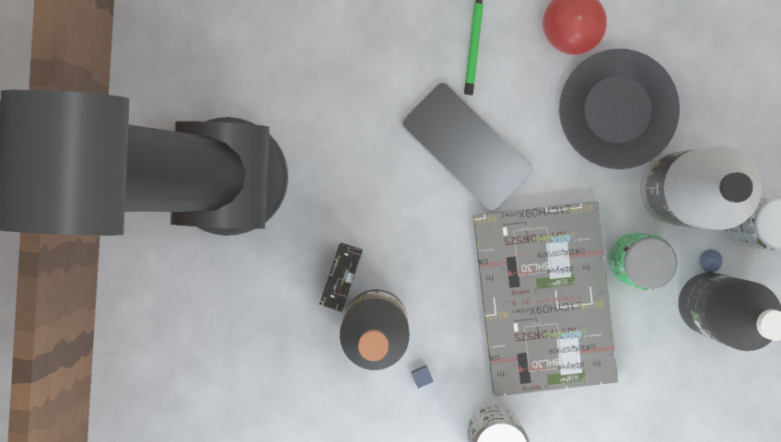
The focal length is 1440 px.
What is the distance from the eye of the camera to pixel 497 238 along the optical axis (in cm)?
171.9

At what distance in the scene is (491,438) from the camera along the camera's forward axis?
162.6 centimetres

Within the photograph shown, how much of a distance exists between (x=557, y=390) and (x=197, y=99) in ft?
1.840

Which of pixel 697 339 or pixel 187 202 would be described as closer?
pixel 187 202

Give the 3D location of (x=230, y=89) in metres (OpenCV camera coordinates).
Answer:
(-0.193, -0.159, 1.741)

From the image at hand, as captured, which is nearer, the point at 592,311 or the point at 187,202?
the point at 187,202

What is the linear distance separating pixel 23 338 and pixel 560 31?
2.293 ft

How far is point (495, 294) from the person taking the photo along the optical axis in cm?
172.0

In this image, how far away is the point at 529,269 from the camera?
1.719 metres

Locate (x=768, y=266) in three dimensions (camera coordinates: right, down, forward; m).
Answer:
(0.458, 0.055, 1.745)

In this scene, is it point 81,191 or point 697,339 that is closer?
point 81,191

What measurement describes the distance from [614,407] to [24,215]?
842 mm

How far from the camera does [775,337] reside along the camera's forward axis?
1.445 meters

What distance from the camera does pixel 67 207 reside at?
1.171m

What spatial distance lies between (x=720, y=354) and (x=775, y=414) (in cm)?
10.0

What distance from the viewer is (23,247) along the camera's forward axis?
1.444 metres

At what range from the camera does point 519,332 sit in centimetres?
172.1
